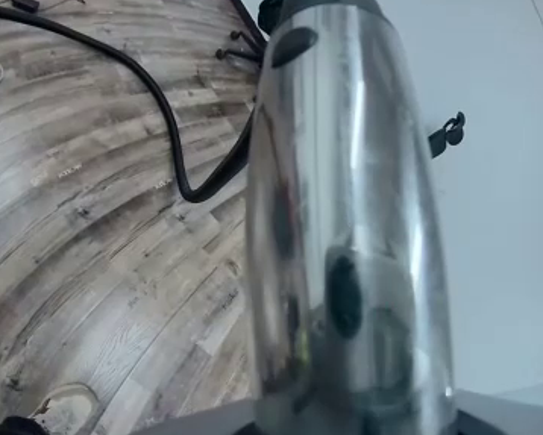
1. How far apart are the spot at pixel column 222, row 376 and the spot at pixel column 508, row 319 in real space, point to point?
~3.20 m
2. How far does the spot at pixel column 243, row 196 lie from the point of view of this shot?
~1.21 m
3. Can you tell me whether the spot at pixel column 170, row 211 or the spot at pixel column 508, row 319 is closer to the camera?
The spot at pixel column 170, row 211
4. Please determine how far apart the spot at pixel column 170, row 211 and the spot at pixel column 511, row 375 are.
~4.99 m
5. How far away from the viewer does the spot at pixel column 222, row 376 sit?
~0.75 m
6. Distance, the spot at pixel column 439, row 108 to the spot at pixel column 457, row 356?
~3.39 m
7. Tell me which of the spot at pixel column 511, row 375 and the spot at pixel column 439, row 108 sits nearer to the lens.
The spot at pixel column 439, row 108
